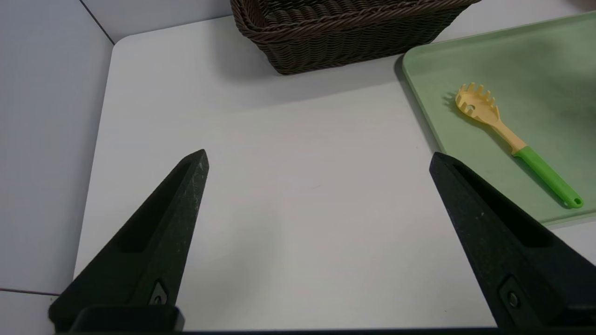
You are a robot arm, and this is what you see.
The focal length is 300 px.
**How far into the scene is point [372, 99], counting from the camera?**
approximately 15.4 inches

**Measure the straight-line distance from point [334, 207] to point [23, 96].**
approximately 13.9 inches

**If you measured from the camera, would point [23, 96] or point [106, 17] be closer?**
point [23, 96]

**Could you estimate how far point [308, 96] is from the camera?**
approximately 16.0 inches

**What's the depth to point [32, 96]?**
approximately 12.9 inches

